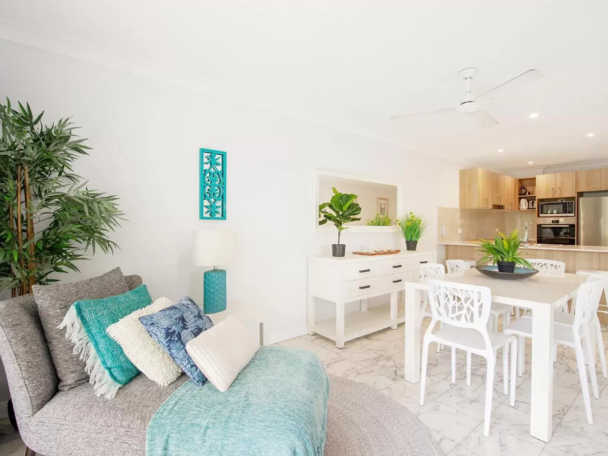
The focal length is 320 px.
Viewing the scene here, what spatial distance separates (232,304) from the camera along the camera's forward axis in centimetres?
279

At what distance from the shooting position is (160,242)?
261cm

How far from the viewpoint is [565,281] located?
2613 mm

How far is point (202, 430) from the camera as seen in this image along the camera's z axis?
4.03ft

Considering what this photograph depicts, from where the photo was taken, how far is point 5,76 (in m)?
2.06

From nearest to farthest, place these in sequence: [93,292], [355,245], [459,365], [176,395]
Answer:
[176,395] → [93,292] → [459,365] → [355,245]

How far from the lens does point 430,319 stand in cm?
427

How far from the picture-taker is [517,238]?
2694 mm

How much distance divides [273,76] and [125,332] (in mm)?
2175

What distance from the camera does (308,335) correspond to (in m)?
3.59

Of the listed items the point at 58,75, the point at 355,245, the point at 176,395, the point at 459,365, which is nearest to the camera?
the point at 176,395

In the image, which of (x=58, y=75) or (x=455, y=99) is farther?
(x=455, y=99)

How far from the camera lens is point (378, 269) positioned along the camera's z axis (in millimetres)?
3657

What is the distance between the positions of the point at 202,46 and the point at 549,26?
7.28ft

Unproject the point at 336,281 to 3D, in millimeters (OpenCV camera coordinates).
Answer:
(338, 553, 3320)

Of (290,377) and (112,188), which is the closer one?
(290,377)

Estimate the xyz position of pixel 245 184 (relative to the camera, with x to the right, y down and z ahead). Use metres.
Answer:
(-0.56, -0.42, 3.11)

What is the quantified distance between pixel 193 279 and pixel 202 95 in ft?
5.29

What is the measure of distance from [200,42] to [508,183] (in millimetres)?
6570

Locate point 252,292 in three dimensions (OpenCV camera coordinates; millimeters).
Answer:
(-498, 635, 3165)

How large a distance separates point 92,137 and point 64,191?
43 cm

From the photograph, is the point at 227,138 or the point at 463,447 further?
the point at 227,138

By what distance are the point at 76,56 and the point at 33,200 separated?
1.05 meters
